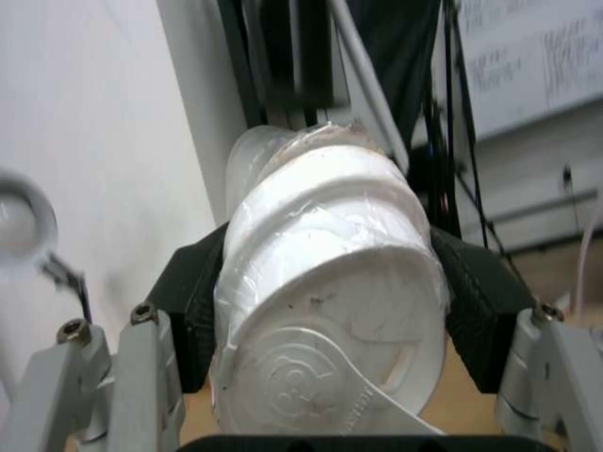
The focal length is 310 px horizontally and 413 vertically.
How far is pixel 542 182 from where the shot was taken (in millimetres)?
2138

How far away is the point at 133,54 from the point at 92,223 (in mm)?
336

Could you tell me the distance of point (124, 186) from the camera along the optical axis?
686 millimetres

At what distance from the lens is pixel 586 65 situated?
1796 mm

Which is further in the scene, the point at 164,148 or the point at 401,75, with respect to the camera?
the point at 401,75

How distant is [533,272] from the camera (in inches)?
79.89

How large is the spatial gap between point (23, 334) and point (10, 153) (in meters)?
0.42

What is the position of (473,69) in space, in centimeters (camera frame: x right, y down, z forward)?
(109.2, -77.2, 194.8)

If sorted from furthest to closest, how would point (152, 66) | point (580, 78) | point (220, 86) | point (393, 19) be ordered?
1. point (580, 78)
2. point (393, 19)
3. point (220, 86)
4. point (152, 66)

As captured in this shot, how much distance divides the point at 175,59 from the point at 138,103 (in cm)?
10.6

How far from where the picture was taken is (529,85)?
1.88 m

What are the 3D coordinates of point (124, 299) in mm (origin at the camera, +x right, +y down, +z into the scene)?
(-469, 137, 779)

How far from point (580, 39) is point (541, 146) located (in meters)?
0.52

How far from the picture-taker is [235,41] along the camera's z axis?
66.7 centimetres

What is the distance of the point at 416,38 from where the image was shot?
3.373ft

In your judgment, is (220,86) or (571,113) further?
(571,113)

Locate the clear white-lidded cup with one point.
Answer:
(326,283)

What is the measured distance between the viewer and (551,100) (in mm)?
1876
